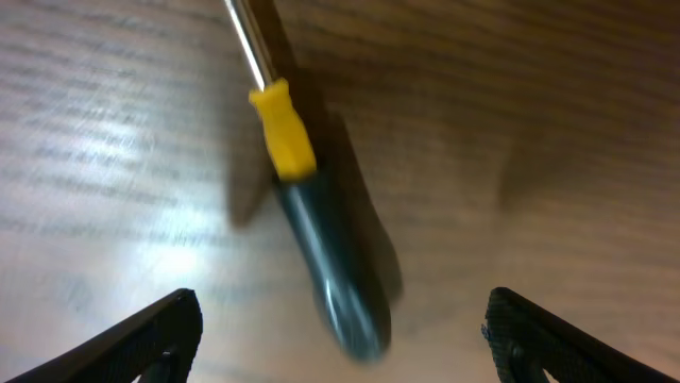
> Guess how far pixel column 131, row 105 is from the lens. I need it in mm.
93 millimeters
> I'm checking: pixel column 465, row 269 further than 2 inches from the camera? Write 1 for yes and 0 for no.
1
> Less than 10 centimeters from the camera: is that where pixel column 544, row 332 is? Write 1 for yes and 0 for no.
1
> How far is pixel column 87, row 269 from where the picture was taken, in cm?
11 centimeters
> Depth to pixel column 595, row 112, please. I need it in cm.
11 centimeters
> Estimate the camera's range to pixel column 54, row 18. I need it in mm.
83 millimeters
